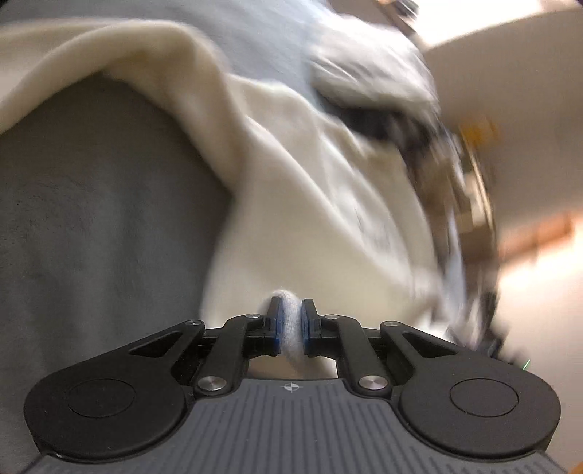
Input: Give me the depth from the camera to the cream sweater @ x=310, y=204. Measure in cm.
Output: 21.6cm
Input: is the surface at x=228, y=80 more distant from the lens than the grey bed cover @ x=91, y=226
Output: yes
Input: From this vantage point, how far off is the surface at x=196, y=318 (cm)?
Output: 17.5cm
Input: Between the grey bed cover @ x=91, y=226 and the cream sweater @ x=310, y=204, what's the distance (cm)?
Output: 16.1cm
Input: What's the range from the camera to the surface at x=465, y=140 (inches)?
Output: 63.0in
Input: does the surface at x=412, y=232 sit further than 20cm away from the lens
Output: yes
